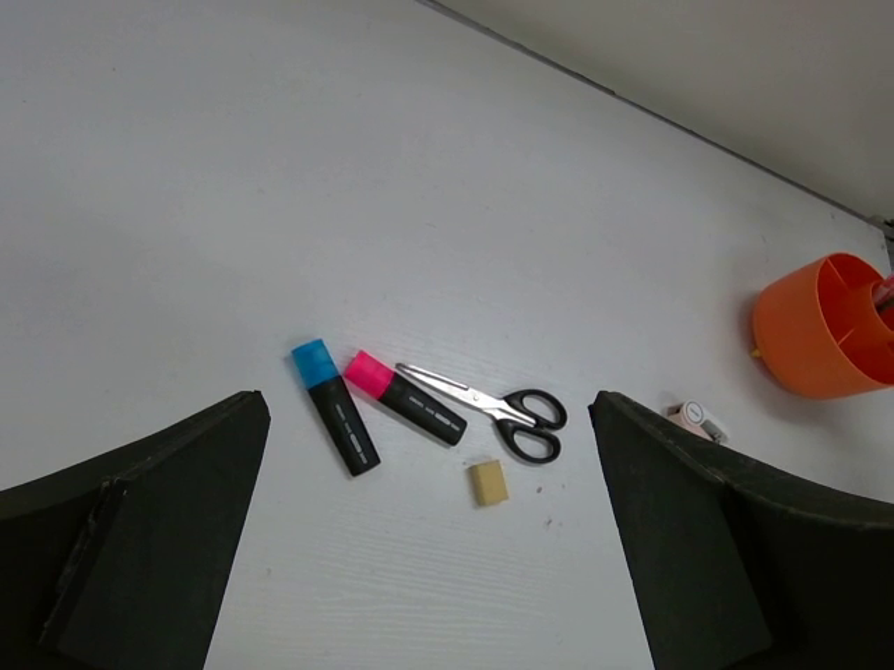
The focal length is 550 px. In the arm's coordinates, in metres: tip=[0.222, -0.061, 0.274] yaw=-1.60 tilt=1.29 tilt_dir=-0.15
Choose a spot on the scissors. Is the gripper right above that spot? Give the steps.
Scissors: pixel (507, 411)
Where the gripper would land: (302, 499)
Offset right in the picture ≈ 0.164 m
Offset up in the picture ≈ 0.077 m
Picture right, in the arm's axes = (cos(yaw), sin(yaw)) = (cos(-1.60), sin(-1.60)) = (-0.029, -1.000)
Picture up, in the arm's axes = (-sin(yaw), cos(yaw)) = (1.000, -0.029)
Move = offset right * picture right + offset up * picture up = 0.164 * (-0.029, -1.000) + 0.077 * (1.000, -0.029) = (0.072, -0.166) m
Goal = tip + move = (0.222, -0.061) + (0.072, -0.166) = (0.294, -0.227) m
Distance to move = sqrt(0.072^2 + (-0.166)^2) = 0.181 m
Lined up (within 0.02 m)? 0.181 >= 0.02, so no
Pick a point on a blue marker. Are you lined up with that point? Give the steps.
Blue marker: pixel (327, 390)
Where the gripper would land: (302, 499)
Offset right in the picture ≈ 0.010 m
Offset up in the picture ≈ 0.076 m
Picture right, in the arm's axes = (cos(yaw), sin(yaw)) = (cos(-1.60), sin(-1.60)) = (-0.029, -1.000)
Picture up, in the arm's axes = (-sin(yaw), cos(yaw)) = (1.000, -0.029)
Move = offset right * picture right + offset up * picture up = 0.010 * (-0.029, -1.000) + 0.076 * (1.000, -0.029) = (0.076, -0.012) m
Goal = tip + move = (0.222, -0.061) + (0.076, -0.012) = (0.298, -0.073) m
Distance to move = sqrt(0.076^2 + (-0.012)^2) = 0.077 m
Lined up (within 0.02 m)? 0.077 >= 0.02, so no
